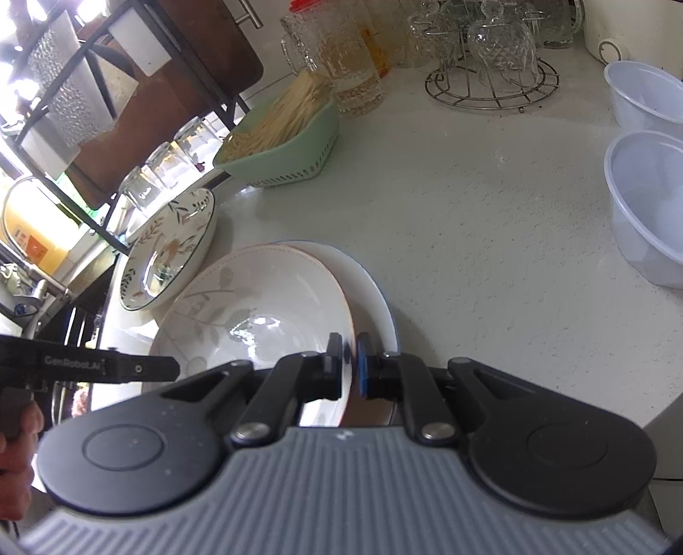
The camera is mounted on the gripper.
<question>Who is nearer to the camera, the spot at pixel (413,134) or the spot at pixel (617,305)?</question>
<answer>the spot at pixel (617,305)</answer>
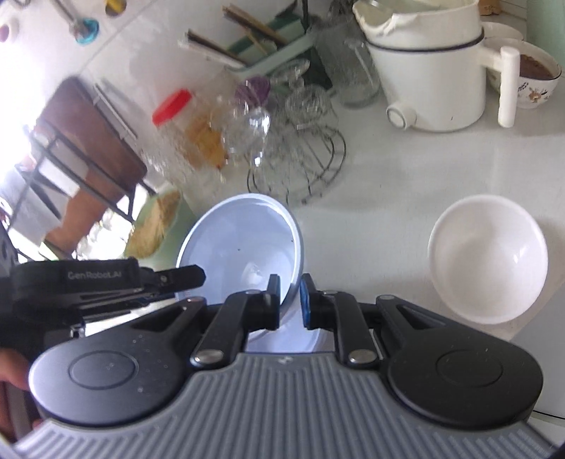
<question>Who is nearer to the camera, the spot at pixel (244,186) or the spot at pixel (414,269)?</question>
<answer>the spot at pixel (414,269)</answer>
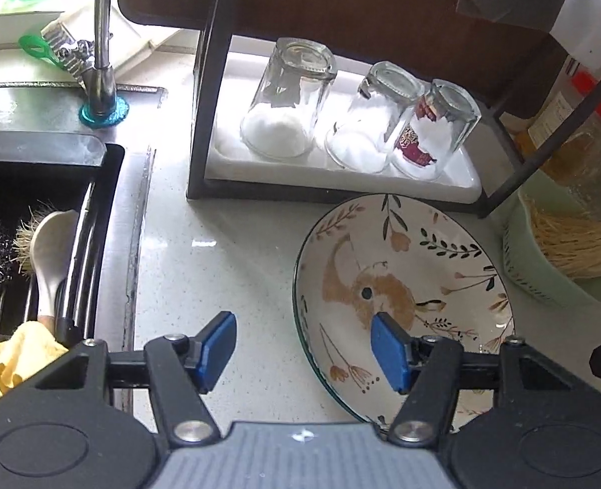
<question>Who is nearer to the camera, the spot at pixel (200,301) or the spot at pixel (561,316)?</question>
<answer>the spot at pixel (200,301)</answer>
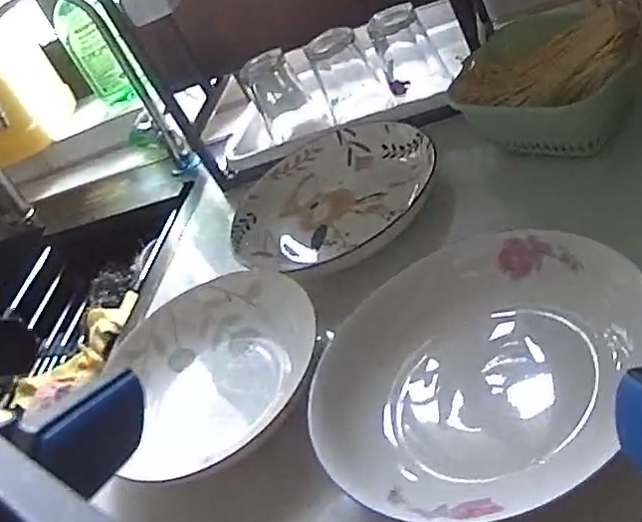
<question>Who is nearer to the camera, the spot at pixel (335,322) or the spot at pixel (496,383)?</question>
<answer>the spot at pixel (496,383)</answer>
